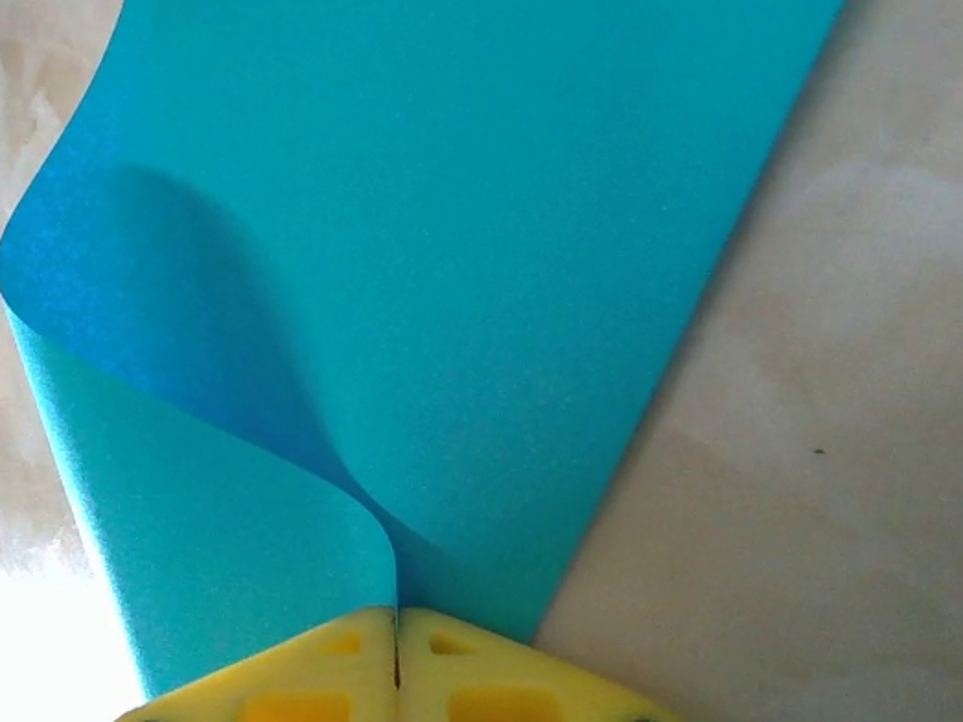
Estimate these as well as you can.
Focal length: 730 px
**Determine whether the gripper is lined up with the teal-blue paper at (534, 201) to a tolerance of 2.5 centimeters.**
no

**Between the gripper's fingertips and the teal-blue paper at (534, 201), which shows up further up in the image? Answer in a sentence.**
The teal-blue paper at (534, 201) is further up in the image.

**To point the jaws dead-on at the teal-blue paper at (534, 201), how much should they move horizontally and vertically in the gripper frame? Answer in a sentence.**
Shift 1.5 centimeters right and 5.6 centimeters up.

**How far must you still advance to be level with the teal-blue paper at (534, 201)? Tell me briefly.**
Something like 0.7 centimeters.

